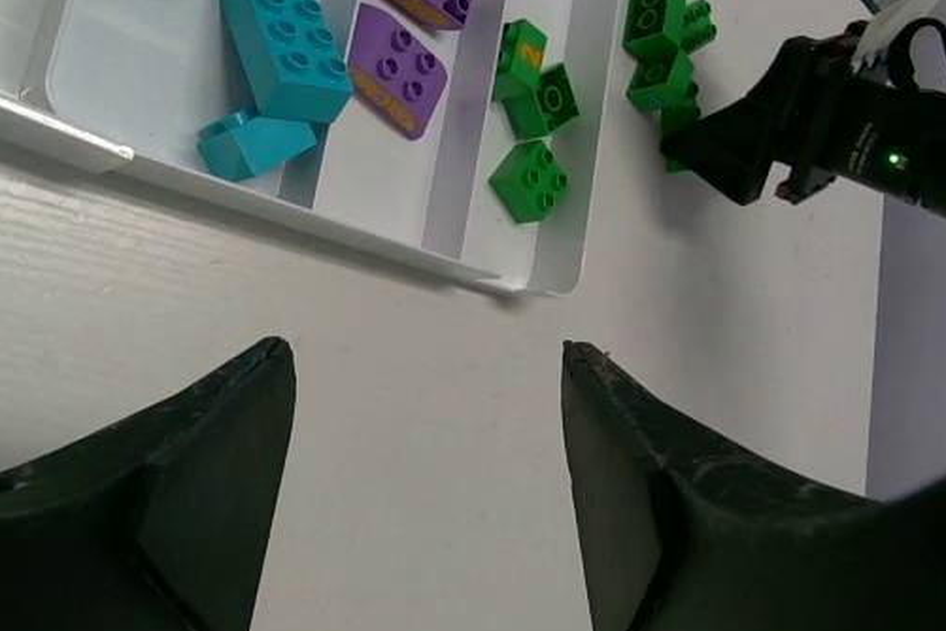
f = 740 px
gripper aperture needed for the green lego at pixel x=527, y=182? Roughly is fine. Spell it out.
Four centimetres
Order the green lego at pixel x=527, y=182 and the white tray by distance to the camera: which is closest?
The white tray
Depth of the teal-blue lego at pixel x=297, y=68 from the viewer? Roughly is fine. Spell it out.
Twenty-seven centimetres
